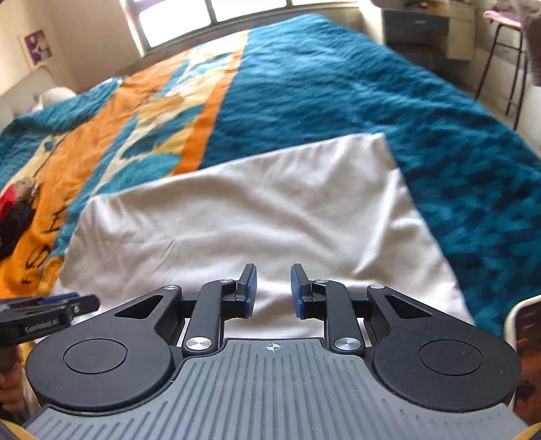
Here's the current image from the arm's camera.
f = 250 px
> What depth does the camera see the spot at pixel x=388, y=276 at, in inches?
6.4 in
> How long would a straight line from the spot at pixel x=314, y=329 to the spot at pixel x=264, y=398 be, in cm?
12.4 cm
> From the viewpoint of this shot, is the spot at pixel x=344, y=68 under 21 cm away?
no
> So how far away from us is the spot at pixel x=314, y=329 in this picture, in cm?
15.5 cm
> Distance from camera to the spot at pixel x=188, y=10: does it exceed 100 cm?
yes
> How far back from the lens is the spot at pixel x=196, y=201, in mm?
280 mm
